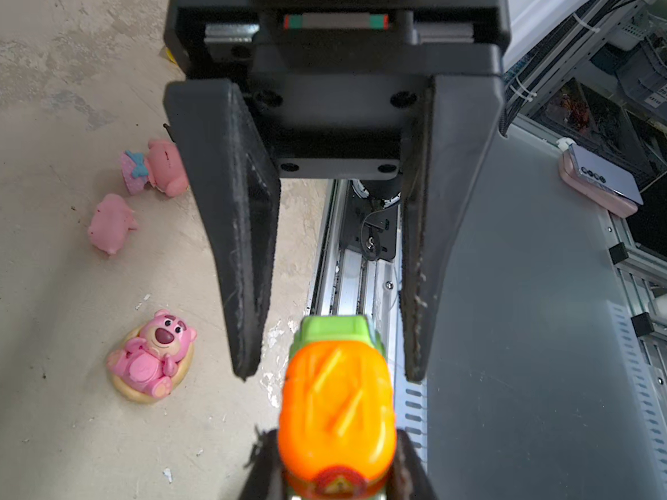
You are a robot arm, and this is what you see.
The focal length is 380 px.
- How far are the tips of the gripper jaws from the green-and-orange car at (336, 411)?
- 0.8 inches
